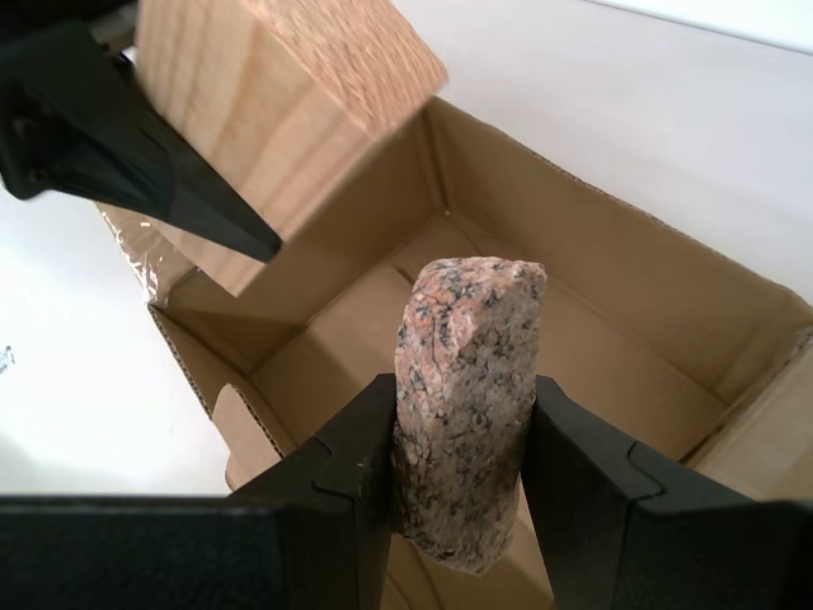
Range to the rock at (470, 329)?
approx. 7.6 centimeters
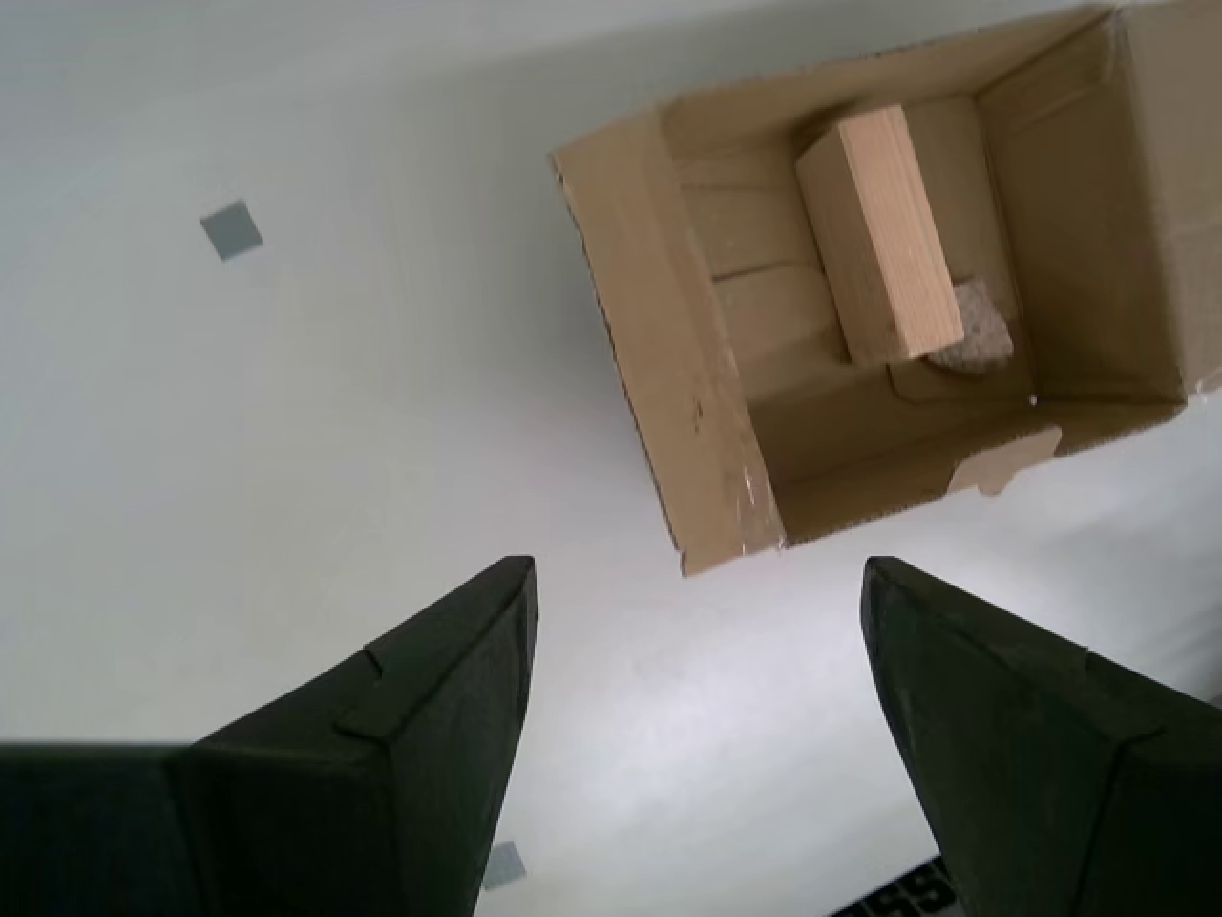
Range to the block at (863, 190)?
approx. 37.4 centimeters
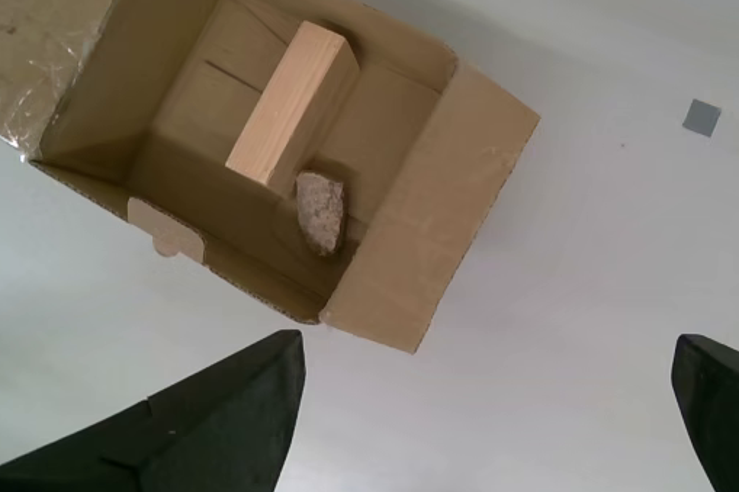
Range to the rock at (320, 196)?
approx. 44.1 centimeters
